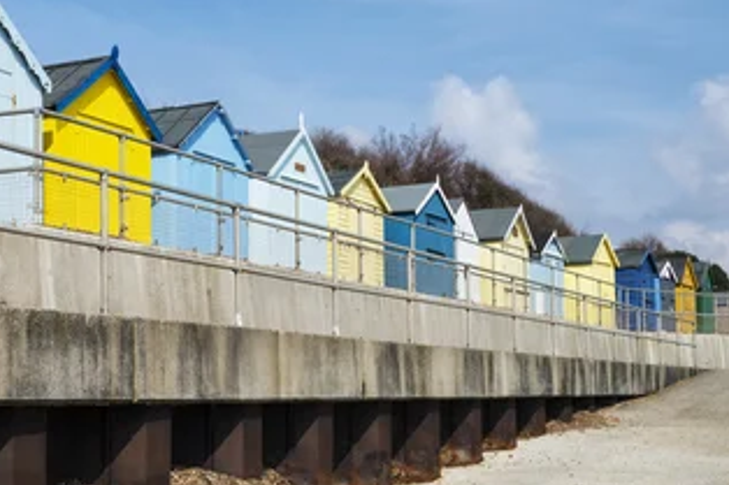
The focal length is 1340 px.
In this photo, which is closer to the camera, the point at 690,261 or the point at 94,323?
the point at 94,323

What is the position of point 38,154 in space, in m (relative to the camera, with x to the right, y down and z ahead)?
(-2.49, -0.68, 10.12)

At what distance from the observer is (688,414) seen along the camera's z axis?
2162cm

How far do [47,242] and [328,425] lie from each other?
3.78 m

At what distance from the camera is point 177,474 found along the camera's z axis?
1105 cm

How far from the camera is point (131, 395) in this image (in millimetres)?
9928

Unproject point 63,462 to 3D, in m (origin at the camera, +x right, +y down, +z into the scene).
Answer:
(-2.23, 1.64, 9.76)

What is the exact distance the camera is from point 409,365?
49.8 feet

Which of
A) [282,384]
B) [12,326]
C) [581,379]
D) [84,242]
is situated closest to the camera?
[12,326]

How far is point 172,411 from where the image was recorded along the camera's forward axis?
37.5 feet

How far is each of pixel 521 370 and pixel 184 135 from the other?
825cm

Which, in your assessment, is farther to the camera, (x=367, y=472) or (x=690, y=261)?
(x=690, y=261)

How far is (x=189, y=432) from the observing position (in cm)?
1154

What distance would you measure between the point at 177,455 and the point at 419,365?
15.1ft

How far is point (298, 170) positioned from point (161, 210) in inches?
446

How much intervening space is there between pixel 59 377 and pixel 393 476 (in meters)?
7.04

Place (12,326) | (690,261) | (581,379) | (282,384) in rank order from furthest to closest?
(690,261)
(581,379)
(282,384)
(12,326)

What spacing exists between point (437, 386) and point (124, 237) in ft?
14.0

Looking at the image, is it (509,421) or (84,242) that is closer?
(84,242)

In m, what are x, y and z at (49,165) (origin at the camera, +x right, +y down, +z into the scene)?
(-3.85, -0.95, 16.20)

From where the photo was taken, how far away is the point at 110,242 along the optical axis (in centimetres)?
1072

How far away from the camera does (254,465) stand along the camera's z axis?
39.5 ft

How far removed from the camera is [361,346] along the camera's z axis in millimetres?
14052
